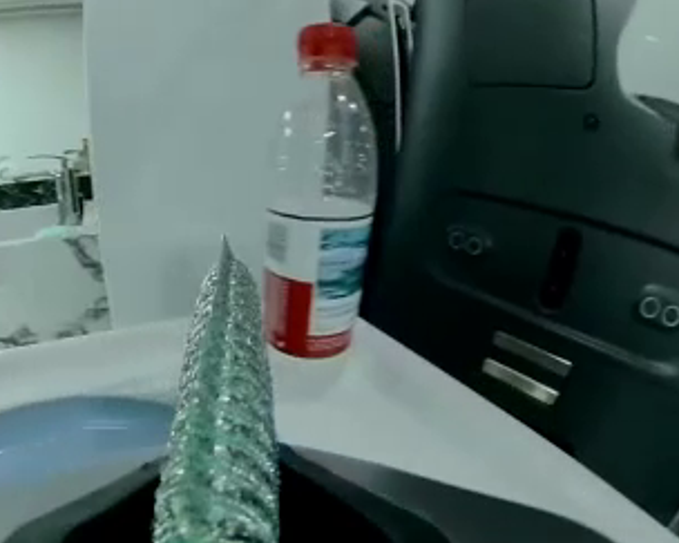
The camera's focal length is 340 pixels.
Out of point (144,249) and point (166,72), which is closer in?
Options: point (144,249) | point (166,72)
point (166,72)
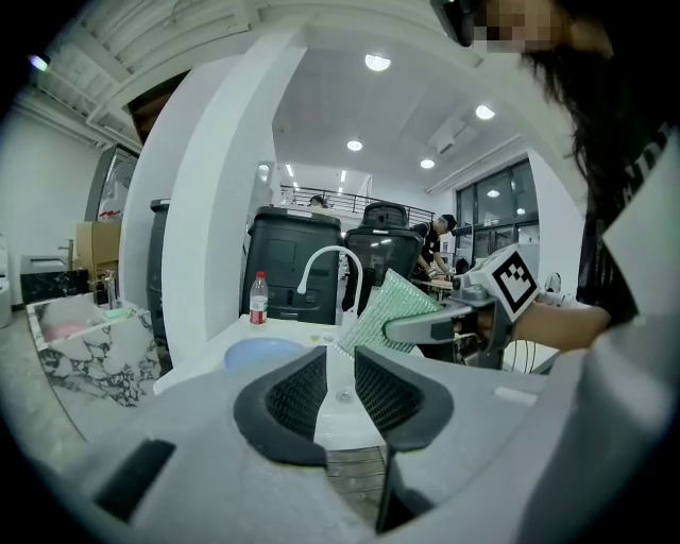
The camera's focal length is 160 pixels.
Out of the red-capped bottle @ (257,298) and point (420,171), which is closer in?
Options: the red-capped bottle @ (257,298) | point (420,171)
the red-capped bottle @ (257,298)
